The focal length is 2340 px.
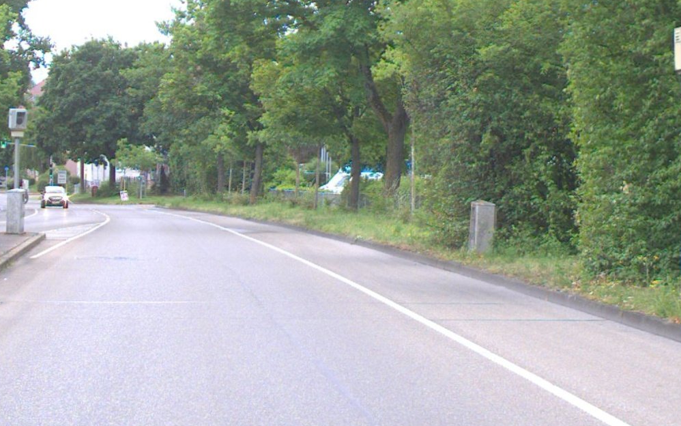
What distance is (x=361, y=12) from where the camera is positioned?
211ft

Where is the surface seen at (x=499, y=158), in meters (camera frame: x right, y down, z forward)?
(2.73, -0.93, 40.37)

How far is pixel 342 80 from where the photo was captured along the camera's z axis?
64140mm

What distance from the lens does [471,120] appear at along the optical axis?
40712mm

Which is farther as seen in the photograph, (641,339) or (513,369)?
(641,339)

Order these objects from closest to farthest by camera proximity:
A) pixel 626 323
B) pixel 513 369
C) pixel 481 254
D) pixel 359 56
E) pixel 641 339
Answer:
pixel 513 369 < pixel 641 339 < pixel 626 323 < pixel 481 254 < pixel 359 56

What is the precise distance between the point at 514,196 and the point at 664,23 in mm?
14244

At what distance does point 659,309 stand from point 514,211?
50.2ft

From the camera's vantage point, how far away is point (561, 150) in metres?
40.0

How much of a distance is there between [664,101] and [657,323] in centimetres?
577

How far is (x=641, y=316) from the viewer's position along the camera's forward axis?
24124mm

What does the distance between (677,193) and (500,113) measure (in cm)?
1163

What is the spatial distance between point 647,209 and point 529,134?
12003mm

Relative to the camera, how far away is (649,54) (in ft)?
95.6

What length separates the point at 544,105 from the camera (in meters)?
39.4

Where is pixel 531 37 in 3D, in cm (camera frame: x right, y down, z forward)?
(321, -293, 3931)

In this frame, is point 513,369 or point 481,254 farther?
point 481,254

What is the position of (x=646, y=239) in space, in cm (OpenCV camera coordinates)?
(365, 32, 2808)

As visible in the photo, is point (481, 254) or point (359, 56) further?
point (359, 56)

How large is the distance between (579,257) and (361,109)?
43.3 meters

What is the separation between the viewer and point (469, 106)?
133 ft

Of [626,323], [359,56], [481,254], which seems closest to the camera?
[626,323]

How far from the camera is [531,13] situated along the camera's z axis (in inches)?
1514
